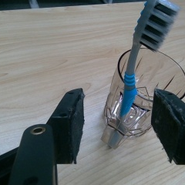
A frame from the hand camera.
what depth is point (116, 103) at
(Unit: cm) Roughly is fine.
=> About 17 cm
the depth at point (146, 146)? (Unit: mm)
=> About 230 mm
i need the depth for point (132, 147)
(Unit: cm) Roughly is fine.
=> About 23 cm
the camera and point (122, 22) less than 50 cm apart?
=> Yes
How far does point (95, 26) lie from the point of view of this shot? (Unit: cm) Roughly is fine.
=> About 38 cm
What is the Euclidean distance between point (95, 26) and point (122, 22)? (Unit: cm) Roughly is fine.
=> About 7 cm
